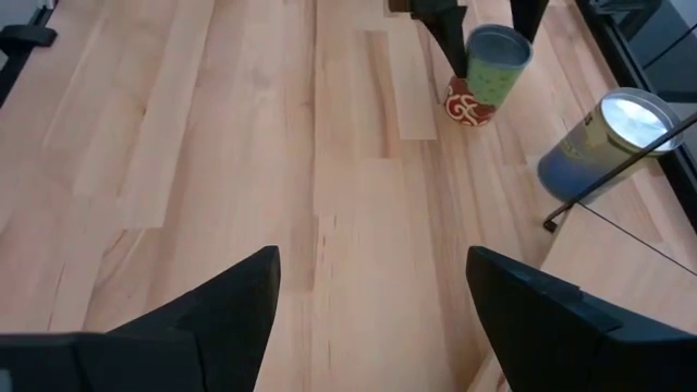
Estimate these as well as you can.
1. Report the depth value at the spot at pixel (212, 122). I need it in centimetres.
38.2 centimetres
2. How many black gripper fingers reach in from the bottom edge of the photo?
Two.
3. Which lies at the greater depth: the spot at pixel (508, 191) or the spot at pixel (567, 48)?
The spot at pixel (567, 48)
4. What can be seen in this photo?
A pale wooden tabletop, a green and red can-like container, a can with a shiny silver top, a wooden board at the right, and black gripper parts.
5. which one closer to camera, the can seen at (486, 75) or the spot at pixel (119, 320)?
The spot at pixel (119, 320)
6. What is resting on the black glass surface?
The surface isn't black glass; it's light-coloured wood, with a couple of can-like containers on it.
